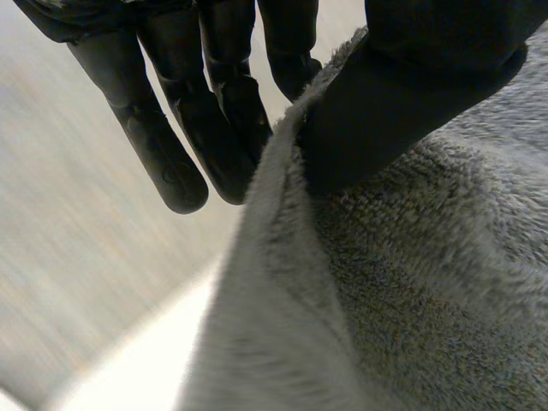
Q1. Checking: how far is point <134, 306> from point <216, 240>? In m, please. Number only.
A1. 0.175

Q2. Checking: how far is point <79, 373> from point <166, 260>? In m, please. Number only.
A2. 0.232

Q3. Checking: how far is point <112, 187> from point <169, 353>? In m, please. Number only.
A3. 0.274

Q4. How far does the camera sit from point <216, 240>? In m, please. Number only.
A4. 0.593

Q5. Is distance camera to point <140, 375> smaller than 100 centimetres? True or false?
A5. True

